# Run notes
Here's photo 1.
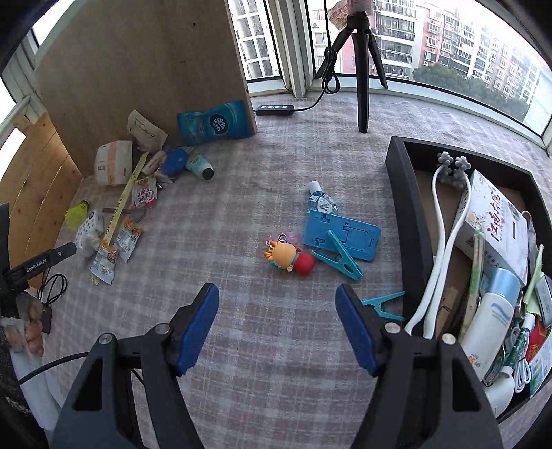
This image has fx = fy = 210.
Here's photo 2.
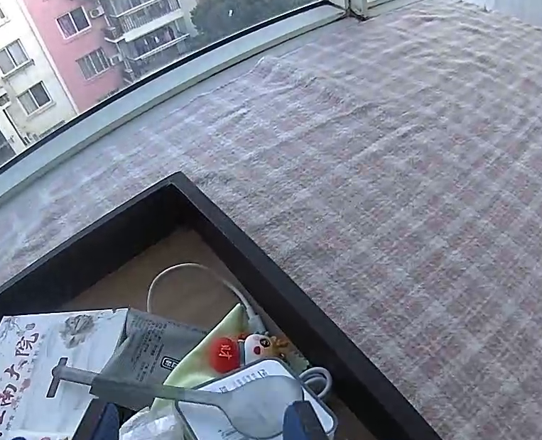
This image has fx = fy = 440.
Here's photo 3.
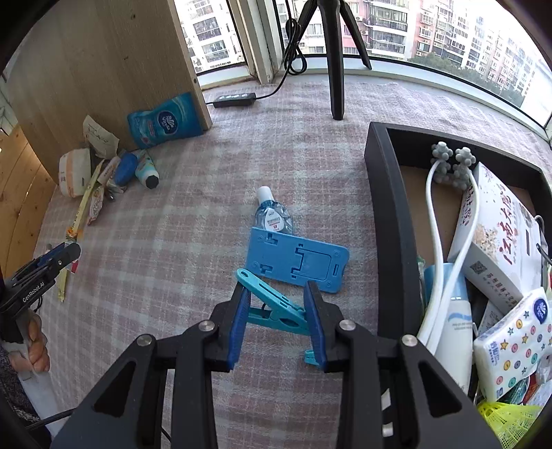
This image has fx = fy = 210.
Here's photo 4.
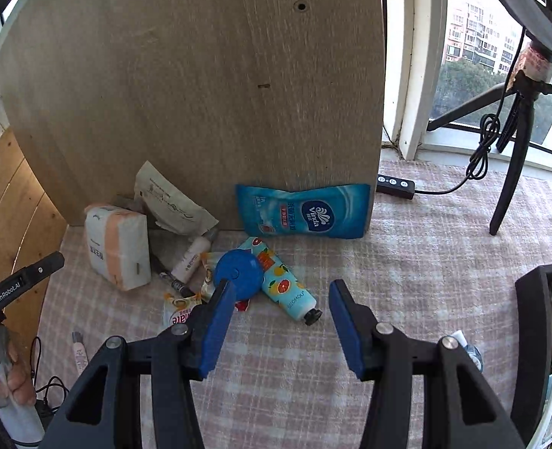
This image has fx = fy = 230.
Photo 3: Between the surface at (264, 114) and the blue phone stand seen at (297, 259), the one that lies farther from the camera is the surface at (264, 114).
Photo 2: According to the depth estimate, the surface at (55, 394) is 23.4 centimetres from the camera.
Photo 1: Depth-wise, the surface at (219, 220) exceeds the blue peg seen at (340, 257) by 5.9 centimetres.
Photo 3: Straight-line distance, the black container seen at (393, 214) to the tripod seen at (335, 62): 18.6 centimetres.
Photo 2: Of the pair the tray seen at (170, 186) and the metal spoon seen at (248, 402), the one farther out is the tray.
